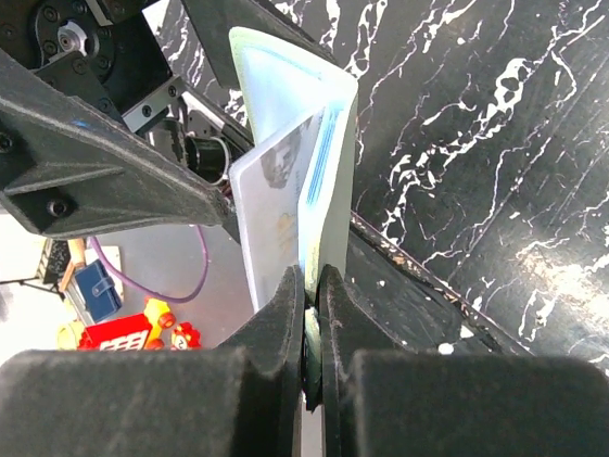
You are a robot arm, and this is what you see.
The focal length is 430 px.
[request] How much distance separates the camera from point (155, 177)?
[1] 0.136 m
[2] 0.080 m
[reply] [1] 0.136 m
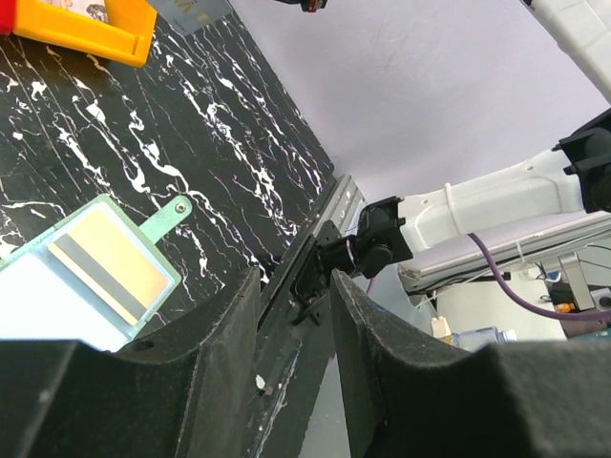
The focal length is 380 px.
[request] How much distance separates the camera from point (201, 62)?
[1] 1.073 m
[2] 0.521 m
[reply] [2] 0.521 m
